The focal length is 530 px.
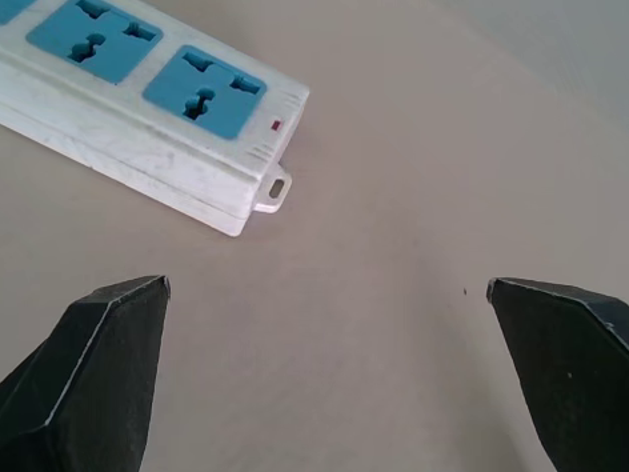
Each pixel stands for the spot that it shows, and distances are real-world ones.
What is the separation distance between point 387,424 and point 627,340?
0.126m

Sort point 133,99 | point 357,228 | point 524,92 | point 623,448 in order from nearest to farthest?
point 623,448
point 133,99
point 357,228
point 524,92

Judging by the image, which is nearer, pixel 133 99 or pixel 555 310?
pixel 555 310

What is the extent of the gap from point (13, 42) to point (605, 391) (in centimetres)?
18.3

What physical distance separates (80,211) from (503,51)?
28.3 centimetres

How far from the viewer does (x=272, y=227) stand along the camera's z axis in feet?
0.690

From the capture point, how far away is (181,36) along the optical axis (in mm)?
191

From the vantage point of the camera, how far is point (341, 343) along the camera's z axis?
194 mm

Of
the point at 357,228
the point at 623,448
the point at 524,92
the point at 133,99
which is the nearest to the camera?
the point at 623,448

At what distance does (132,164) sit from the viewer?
0.582ft

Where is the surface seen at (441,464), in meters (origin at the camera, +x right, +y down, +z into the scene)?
(0.044, 0.078, 0.181)

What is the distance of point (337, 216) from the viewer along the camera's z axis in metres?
0.226

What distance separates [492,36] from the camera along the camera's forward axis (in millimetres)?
348

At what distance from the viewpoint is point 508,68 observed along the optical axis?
33.7cm

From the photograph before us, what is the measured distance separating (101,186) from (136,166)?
0.023 metres

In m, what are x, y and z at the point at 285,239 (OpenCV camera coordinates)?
(-0.011, 0.001, 0.210)

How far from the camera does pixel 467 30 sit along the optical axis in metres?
0.342

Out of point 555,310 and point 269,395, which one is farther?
point 269,395

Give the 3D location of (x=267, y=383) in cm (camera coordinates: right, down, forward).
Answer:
(-1.6, 4.9, 17.5)

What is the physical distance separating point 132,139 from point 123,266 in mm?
43

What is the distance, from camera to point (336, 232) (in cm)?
22.1

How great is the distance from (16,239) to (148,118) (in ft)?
0.194
